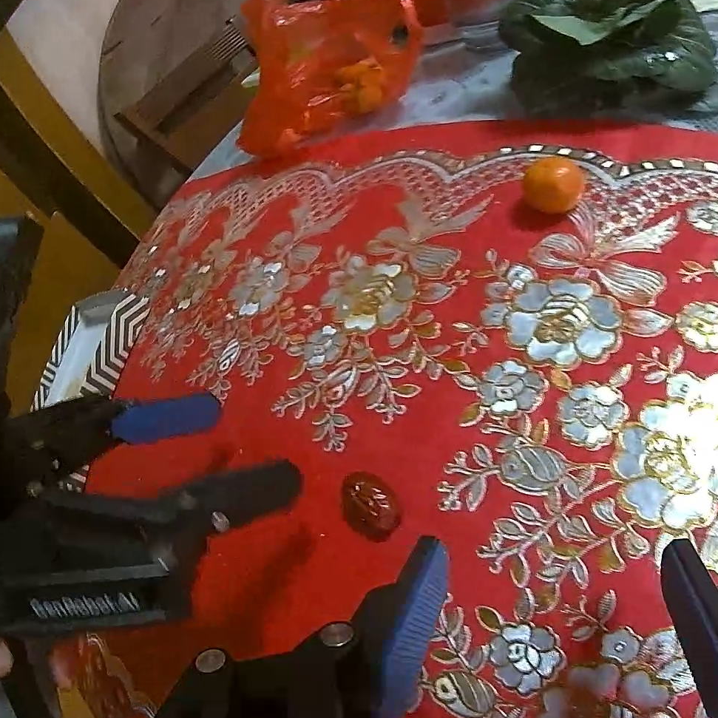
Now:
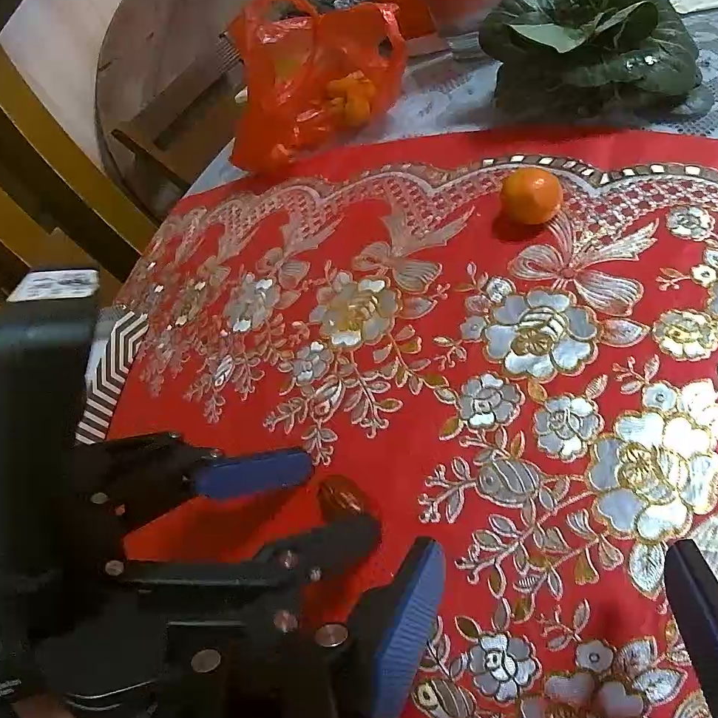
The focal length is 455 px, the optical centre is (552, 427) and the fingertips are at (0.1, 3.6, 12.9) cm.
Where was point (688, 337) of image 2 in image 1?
[711, 329]
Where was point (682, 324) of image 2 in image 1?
[705, 317]
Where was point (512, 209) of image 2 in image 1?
[534, 197]
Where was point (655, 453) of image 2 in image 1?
[680, 443]
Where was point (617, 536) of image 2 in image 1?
[642, 525]
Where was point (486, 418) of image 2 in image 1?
[508, 405]
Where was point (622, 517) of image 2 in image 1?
[648, 505]
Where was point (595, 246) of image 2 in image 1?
[617, 237]
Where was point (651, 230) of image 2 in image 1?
[673, 223]
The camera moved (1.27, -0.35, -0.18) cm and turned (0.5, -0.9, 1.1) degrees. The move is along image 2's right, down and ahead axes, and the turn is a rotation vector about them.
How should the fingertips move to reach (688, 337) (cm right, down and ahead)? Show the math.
Same point in image 1: (711, 329)
Lens distortion: too large to triangulate
Estimated depth ≈ 18.8 cm
Right of the camera ≈ 5.9 cm
Down from the camera ≈ -3.9 cm
From the fingertips = (right, down, depth) - fingertips = (5.9, -3.9, 18.8) - (0.1, 3.6, 12.9) = (5.8, -7.5, 5.9) cm
Between the fingers? no
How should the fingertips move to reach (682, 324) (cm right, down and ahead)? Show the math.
Same point in image 1: (705, 317)
Lens distortion: too large to triangulate
Estimated depth ≈ 19.1 cm
Right of the camera ≈ 5.8 cm
Down from the camera ≈ -4.5 cm
From the fingertips = (right, down, depth) - fingertips = (5.8, -4.5, 19.1) - (0.1, 3.6, 12.9) = (5.7, -8.1, 6.2) cm
Between the fingers? no
